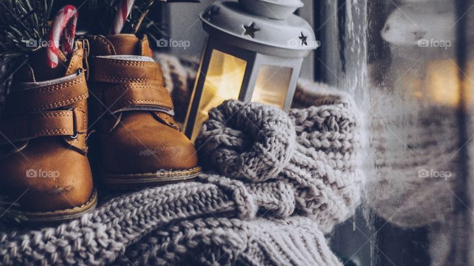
Operator: If I'm looking through this camera, how far away is the spot at pixel (x=371, y=113), in meters?
Robot: About 0.688 m
Operator: Estimate the camera's range to the tan leather boot located at (x=47, y=141). (Unit: meters)
Robot: About 0.477 m
Operator: Quick one: depth of the white metal lantern located at (x=251, y=48), in meters?
Robot: About 0.547 m
Operator: How long would a straight line from the white metal lantern located at (x=251, y=48) to the tan leather boot located at (x=47, y=141) be, in meters?
Robot: About 0.180 m
Operator: If you measured straight from the spot at pixel (x=371, y=113) to the boot sole located at (x=149, y=178) with a ruler, what would you get, in meters?
Robot: About 0.307 m
Operator: Answer this for the image: the boot sole located at (x=149, y=178) closer to the camera than the spot at pixel (x=451, y=23)? Return a boolean.
Robot: True
Operator: How far back from the lens is the spot at pixel (x=343, y=148), in meters?
Robot: About 0.520 m
Operator: Report the point-to-point distance between the spot at pixel (x=451, y=23) and the spot at pixel (x=94, y=67). (Unit: meters)
Robot: About 0.300 m
